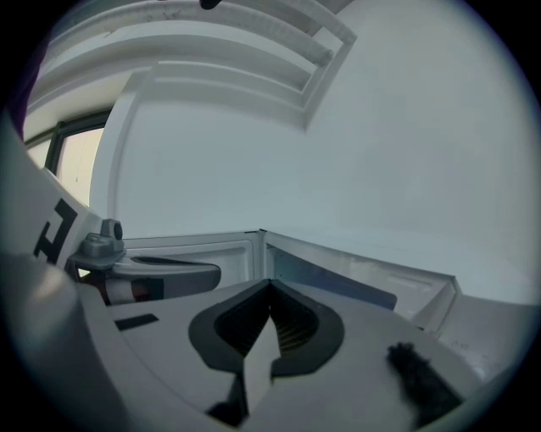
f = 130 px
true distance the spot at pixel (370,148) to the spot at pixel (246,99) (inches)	26.1
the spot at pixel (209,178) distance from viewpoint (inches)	19.3
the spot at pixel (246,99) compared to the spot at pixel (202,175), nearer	spot at pixel (202,175)
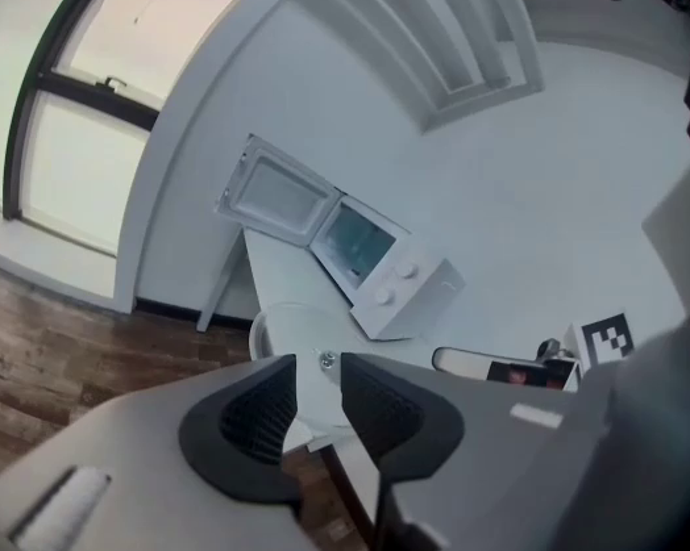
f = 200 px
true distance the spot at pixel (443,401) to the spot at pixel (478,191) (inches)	35.7
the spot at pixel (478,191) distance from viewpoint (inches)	27.5
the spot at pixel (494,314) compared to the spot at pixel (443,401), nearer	spot at pixel (443,401)
